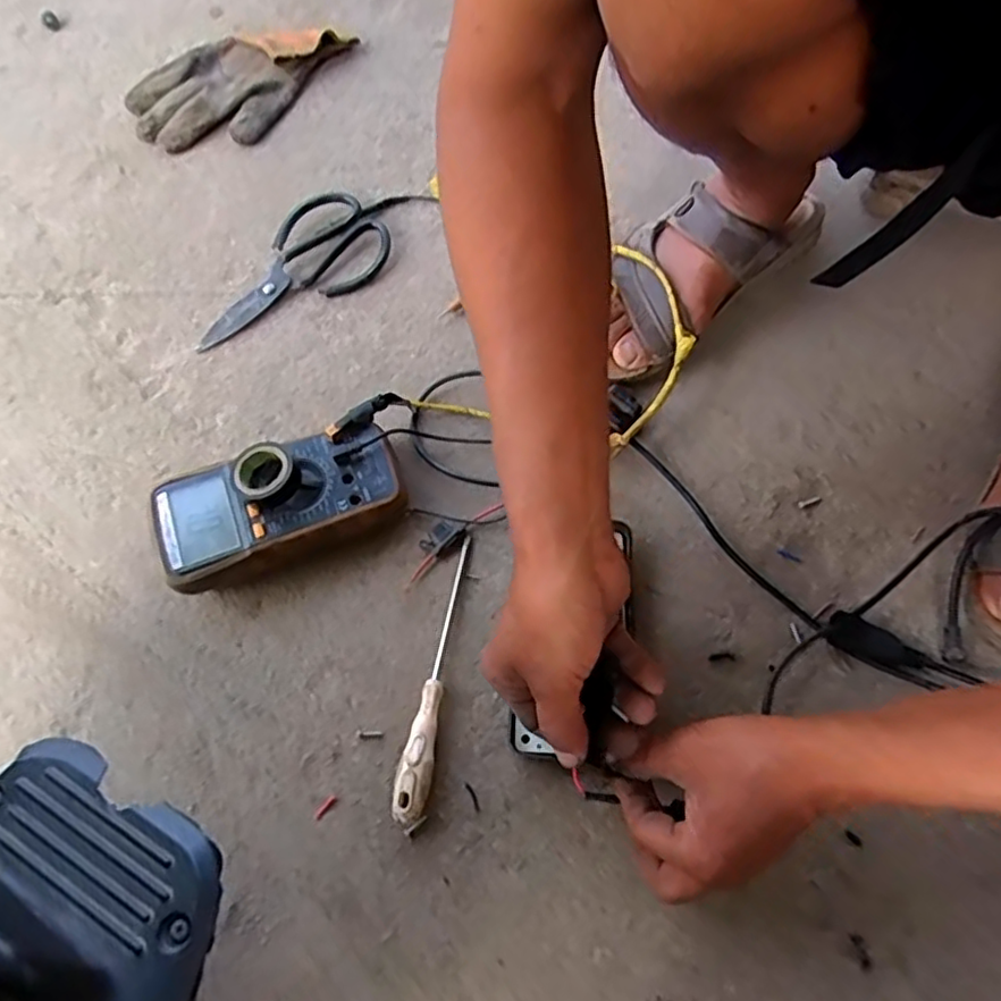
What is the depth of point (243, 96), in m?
0.76
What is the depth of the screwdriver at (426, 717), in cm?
51.0
